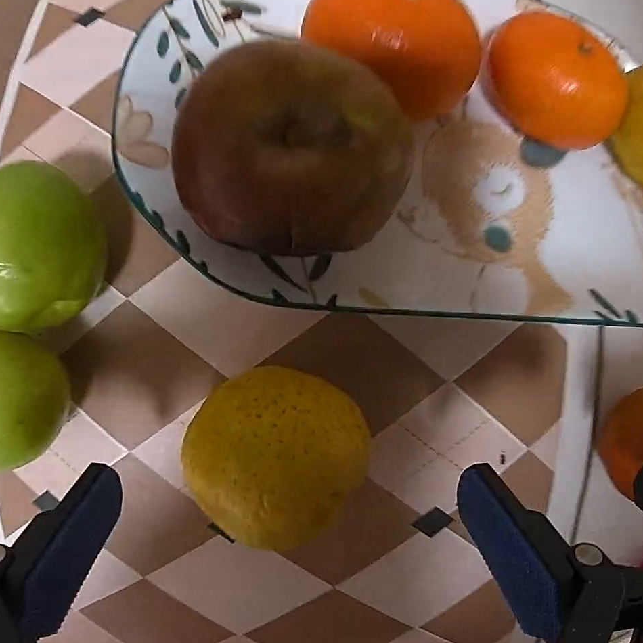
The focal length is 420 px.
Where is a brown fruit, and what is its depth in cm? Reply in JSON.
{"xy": [290, 143], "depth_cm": 8.4}
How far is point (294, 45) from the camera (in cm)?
8.4
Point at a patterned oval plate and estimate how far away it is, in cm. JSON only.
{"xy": [504, 229], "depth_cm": 14.2}
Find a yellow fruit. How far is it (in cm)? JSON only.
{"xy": [278, 446], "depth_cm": 10.2}
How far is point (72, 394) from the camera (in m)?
0.151
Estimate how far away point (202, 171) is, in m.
0.091
